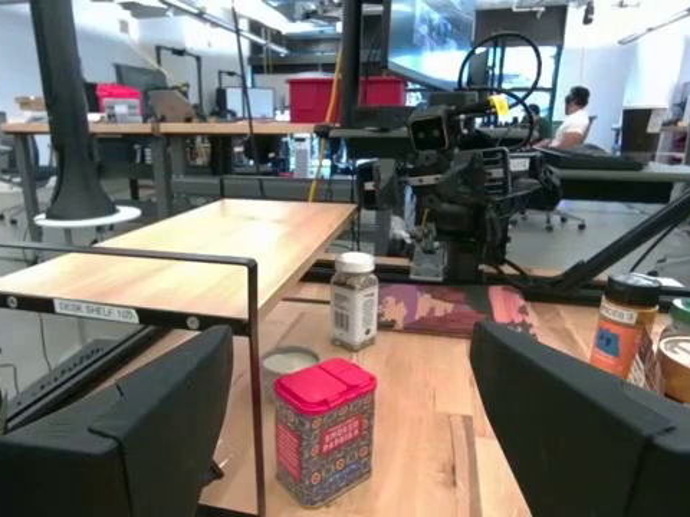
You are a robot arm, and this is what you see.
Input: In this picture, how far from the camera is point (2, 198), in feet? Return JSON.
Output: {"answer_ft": 15.5}
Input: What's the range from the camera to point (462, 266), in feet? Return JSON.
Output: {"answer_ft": 2.4}
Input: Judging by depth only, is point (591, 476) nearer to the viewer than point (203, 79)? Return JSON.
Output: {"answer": true}
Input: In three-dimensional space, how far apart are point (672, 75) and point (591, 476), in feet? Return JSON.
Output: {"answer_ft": 18.0}
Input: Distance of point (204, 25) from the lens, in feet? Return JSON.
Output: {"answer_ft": 16.1}
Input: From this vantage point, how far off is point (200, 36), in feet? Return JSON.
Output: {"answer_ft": 16.2}
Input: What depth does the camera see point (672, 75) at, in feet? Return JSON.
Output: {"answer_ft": 14.4}
